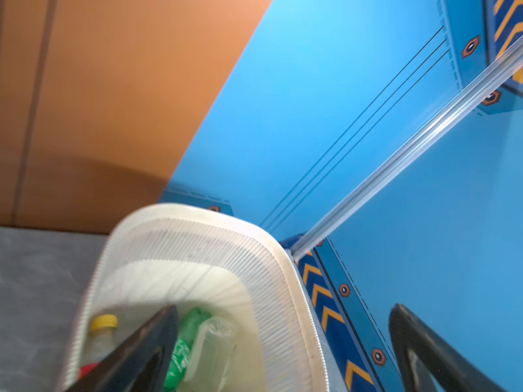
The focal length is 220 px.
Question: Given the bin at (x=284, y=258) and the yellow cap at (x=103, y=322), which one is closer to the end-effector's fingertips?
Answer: The bin.

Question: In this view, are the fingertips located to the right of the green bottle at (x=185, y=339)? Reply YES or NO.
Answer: YES.

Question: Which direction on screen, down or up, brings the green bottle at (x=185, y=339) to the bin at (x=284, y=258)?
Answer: Up.

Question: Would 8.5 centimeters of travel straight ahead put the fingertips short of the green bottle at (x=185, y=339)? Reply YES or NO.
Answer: YES.

